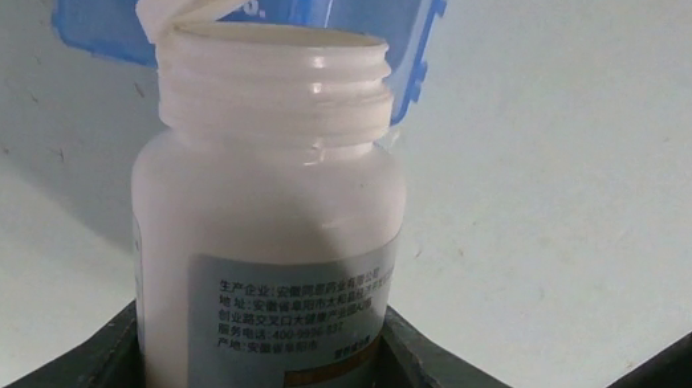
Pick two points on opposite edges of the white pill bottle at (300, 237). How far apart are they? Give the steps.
Real size ~ 4.4 cm
Edge pixels: (135, 237), (395, 237)
Size in pixels = 395 - 135 = 260 px
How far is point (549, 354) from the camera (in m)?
0.168
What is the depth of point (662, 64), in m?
0.129
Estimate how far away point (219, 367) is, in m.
0.095
